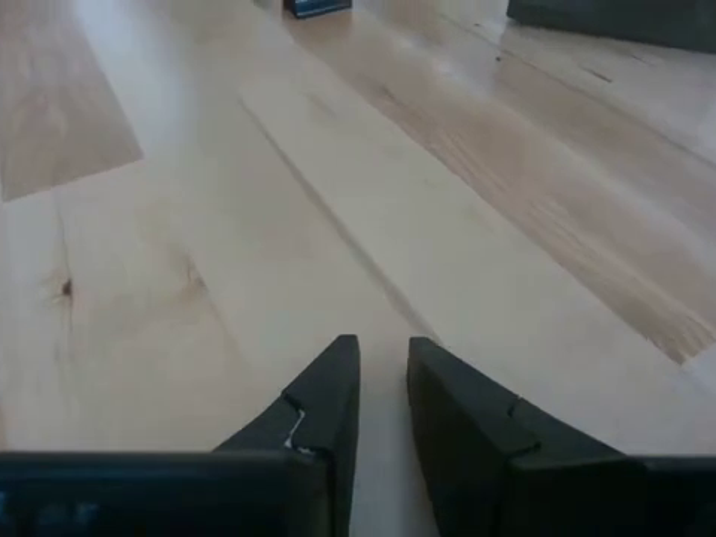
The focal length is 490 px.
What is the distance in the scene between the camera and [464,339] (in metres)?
0.120

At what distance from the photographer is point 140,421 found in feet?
0.342

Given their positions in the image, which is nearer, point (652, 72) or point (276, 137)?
point (276, 137)

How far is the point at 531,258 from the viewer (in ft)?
0.452

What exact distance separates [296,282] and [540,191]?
0.084 m

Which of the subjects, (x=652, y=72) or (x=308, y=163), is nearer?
(x=308, y=163)

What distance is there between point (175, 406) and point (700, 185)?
17.1 cm

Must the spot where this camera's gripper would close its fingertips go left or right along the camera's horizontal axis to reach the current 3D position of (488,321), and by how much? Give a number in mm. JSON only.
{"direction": "right", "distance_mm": 26}

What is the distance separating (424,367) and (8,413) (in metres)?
0.093

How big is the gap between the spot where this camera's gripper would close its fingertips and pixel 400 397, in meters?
0.011

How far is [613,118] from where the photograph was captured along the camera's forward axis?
7.33 inches

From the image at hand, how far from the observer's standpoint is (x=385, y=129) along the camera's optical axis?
0.592 feet

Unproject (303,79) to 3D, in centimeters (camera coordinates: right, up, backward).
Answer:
(-2.3, 8.0, -20.5)

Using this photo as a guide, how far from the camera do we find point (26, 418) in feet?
0.342

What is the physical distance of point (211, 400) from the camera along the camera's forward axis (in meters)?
0.108

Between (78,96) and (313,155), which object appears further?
(78,96)

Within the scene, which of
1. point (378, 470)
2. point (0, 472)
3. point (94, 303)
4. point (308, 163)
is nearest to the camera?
point (0, 472)

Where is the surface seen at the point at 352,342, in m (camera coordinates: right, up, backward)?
(-0.001, -0.016, -0.103)

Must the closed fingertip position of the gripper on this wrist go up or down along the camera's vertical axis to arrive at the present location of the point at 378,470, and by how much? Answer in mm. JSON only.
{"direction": "down", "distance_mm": 22}

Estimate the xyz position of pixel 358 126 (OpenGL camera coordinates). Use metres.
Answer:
(0.000, 0.053, -0.182)

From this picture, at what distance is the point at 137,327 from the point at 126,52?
0.536ft

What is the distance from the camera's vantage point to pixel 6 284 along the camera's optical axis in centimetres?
13.0

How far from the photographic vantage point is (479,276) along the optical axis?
0.438 feet

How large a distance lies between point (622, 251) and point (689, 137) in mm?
72

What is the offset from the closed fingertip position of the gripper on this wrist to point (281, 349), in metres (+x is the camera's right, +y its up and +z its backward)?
(-0.025, -0.001, -0.008)

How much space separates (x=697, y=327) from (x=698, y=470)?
0.344ft

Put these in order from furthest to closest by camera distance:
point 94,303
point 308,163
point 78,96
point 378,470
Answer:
point 78,96, point 308,163, point 94,303, point 378,470
